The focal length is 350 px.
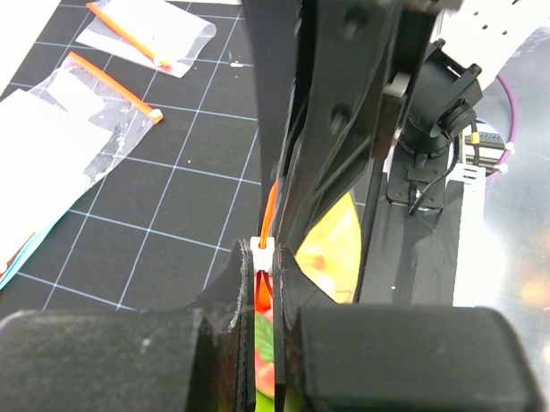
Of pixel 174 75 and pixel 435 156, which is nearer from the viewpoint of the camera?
pixel 435 156

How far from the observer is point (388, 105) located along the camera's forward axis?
0.489 ft

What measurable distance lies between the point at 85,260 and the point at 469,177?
540mm

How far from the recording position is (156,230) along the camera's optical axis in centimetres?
49.6

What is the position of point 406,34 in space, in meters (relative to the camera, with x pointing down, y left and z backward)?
(-0.064, -0.049, -0.130)

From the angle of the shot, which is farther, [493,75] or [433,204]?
[433,204]

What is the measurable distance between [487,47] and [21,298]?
25.47 inches

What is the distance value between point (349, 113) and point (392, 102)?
0.04m

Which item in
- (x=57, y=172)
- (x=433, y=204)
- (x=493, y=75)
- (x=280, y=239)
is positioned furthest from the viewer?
(x=57, y=172)

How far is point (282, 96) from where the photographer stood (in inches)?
5.15

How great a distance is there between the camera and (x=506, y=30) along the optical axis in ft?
1.06

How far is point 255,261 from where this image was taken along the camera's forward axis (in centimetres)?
12.7

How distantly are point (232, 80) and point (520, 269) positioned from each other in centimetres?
48.6

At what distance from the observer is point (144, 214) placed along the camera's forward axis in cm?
50.9

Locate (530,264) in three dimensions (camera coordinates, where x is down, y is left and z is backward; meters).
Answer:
(0.069, -0.299, -0.407)

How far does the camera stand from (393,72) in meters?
0.14

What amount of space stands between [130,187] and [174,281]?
17.0cm

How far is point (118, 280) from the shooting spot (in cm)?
47.6

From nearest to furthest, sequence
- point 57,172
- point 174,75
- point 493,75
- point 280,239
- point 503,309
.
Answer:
point 280,239 < point 493,75 < point 503,309 < point 57,172 < point 174,75

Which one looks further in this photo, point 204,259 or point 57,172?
point 57,172

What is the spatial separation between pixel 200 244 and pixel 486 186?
0.38 metres

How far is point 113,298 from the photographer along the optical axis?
468mm

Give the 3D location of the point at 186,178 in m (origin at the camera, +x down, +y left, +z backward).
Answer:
(-0.041, 0.132, -0.521)
